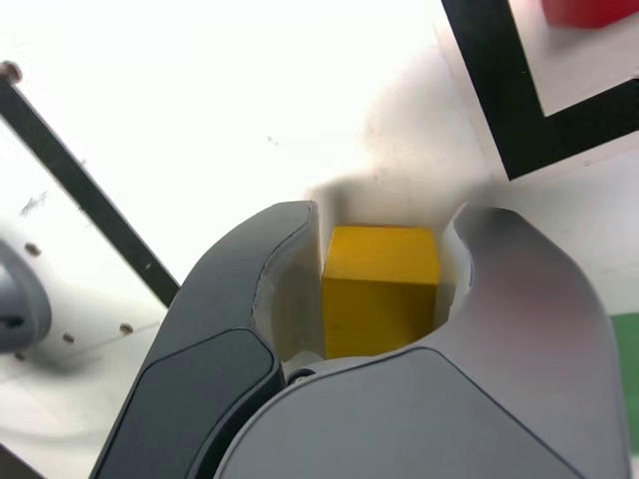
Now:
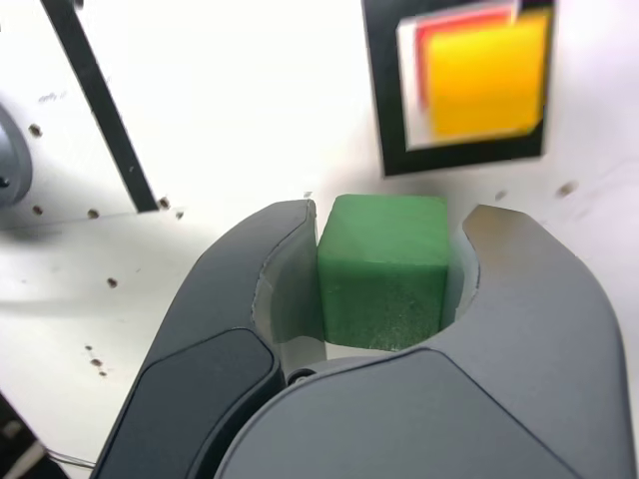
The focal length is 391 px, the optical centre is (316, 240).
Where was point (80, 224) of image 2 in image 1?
[117, 343]
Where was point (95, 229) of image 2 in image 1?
[135, 345]
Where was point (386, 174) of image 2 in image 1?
[513, 171]
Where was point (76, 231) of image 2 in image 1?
[116, 351]
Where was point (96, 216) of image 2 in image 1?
[130, 330]
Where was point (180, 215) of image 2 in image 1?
hidden
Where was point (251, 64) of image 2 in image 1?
[252, 72]
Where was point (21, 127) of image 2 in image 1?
[16, 249]
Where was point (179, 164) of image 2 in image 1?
[202, 243]
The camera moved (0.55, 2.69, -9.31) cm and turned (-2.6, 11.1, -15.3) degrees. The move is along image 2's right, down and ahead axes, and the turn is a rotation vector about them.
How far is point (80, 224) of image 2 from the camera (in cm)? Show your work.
Same point in image 1: (117, 343)
Lens distortion: small
With the camera's turn undone = (117, 343) rotated by (2.6, -11.1, 15.3) degrees = (-9, 263)
Shift in x = -9 − 80 = -89 px
Pixels from centre = -9 − 316 = -325 px
Depth = (focal length × move right − pixels from centre × move ahead) / shift = (391 × 0.55 − (-325) × (-9.31)) / (-89) = (215.05 − 3025.75) / (-89) = -2810.7 / (-89) = 31.6 cm
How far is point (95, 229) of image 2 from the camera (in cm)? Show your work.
Same point in image 1: (135, 345)
Lens distortion: small
With the camera's turn undone = (135, 345) rotated by (2.6, -11.1, 15.3) degrees = (13, 270)
Shift in x = 13 − 95 = -82 px
Pixels from centre = 13 − 316 = -303 px
Depth = (focal length × move right − pixels from centre × move ahead) / shift = (391 × 0.55 − (-303) × (-9.31)) / (-82) = (215.05 − 2820.93) / (-82) = -2605.88 / (-82) = 31.8 cm
